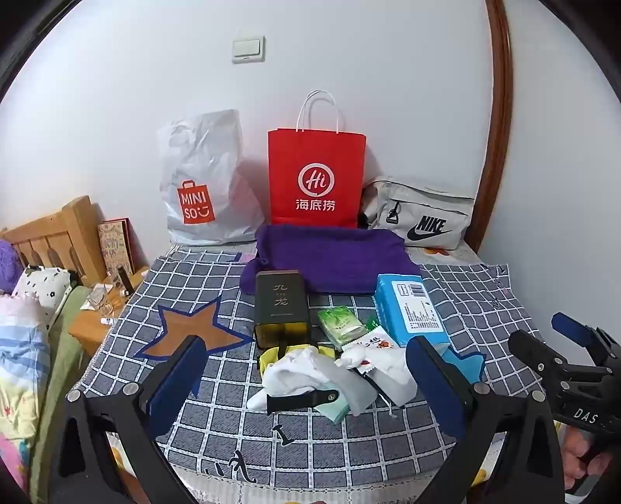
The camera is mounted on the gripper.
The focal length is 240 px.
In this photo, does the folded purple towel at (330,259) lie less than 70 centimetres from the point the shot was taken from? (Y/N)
Y

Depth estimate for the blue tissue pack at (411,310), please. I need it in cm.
The blue tissue pack at (411,310) sits about 34.5 centimetres away.

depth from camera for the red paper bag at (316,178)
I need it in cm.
Depth: 53.8 centimetres.

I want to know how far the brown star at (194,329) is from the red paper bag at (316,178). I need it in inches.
roughly 16.6 inches

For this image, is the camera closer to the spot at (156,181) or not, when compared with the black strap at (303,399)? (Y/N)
N

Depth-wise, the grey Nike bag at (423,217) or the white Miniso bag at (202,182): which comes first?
The white Miniso bag is nearer the lens.

